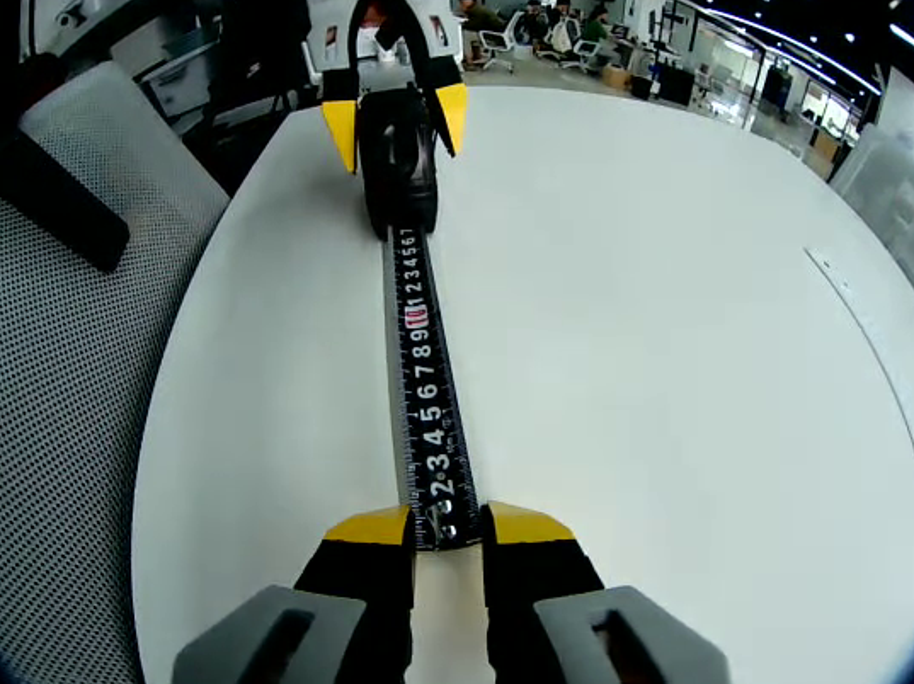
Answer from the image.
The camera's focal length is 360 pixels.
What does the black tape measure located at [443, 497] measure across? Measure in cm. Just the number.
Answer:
2.1
